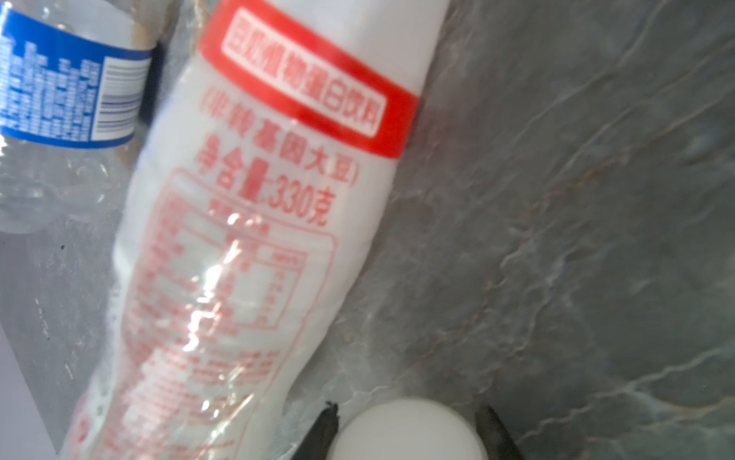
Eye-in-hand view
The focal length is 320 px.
(1) Measure how far the surface at column 613, row 395 and the surface at column 635, row 178 are from each other.
[A] 5.0 centimetres [B] 2.6 centimetres [C] 9.6 centimetres
Solution: [A] 5.0 centimetres
(2) Measure how far the surface at column 525, row 451 and the surface at column 463, row 107 are from each other.
[A] 38.8 centimetres [B] 24.1 centimetres [C] 15.0 centimetres [D] 9.3 centimetres
Solution: [D] 9.3 centimetres
(3) Measure how far the surface at column 390, row 295 and the surface at column 539, row 206 are from each other.
[A] 5.3 centimetres [B] 7.9 centimetres
Solution: [A] 5.3 centimetres
(4) how much further back is the surface at column 390, row 295 compared to the surface at column 613, row 395
[A] 6.3 centimetres [B] 3.4 centimetres [C] 11.7 centimetres
Solution: [B] 3.4 centimetres
(5) Looking at this photo, what's the depth of the surface at column 525, row 451?
[A] 8.7 centimetres [B] 4.7 centimetres
Solution: [A] 8.7 centimetres
(6) distance camera the surface at column 635, row 178
[A] 1.0 centimetres [B] 6.3 centimetres [C] 1.8 centimetres [D] 3.4 centimetres
Solution: [B] 6.3 centimetres
